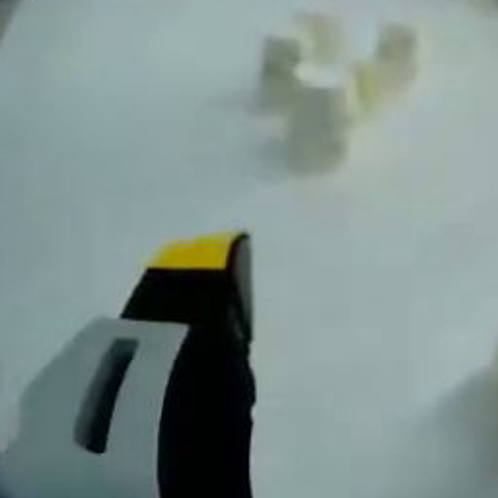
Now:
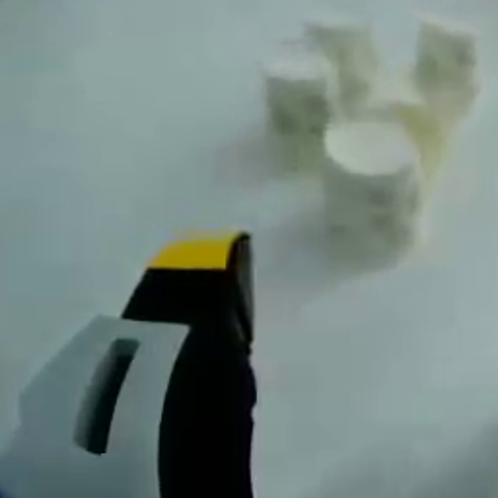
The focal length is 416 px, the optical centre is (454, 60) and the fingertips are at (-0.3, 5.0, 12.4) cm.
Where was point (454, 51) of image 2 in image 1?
[404, 39]
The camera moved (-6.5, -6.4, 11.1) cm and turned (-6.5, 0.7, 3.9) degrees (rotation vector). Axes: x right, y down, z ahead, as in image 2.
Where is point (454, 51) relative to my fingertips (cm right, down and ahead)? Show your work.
Same point in image 1: (404, 39)
Lens distortion: small
With the camera's turn undone = (404, 39) rotated by (6.5, -0.7, -3.9) degrees = (395, -5)
Shift in x = 395 - 454 = -59 px
Pixels from centre = 395 - 454 = -59 px
Depth = (focal length * move right - pixels from centre * move ahead) / shift = (416 * (-6.5) - (-59) * 11.1) / (-59) = (-2704 - (-654.9)) / (-59) = -2049.1 / (-59) = 34.7 cm
Right of the camera = (x - centre x) * depth / focal length = (454 - 454) * 34.7 / 416 = 0.0 cm
Down from the camera = (y - centre y) * depth / focal length = (51 - 60) * 34.7 / 416 = -0.8 cm
From the fingertips = (right, down, depth) - fingertips = (0.0, -0.8, 34.7) - (-0.3, 5.0, 12.4) = (0.3, -5.8, 22.3) cm
Would closing now pinch that exact spot? no
